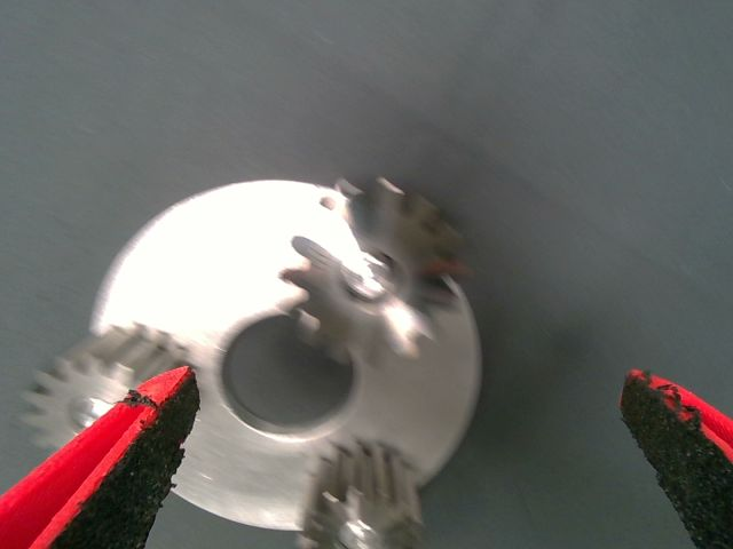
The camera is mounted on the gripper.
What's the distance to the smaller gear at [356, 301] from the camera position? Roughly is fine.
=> 13 cm
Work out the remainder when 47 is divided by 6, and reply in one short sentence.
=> The remainder is 5.
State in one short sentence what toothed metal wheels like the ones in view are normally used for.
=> Gears are used to transmit rotation and torque between parts of a machine.
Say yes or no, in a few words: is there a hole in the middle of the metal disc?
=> Yes, a round one.
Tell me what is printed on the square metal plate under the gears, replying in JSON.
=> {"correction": "The metal plate is round, not square, and no printing is visible on it."}
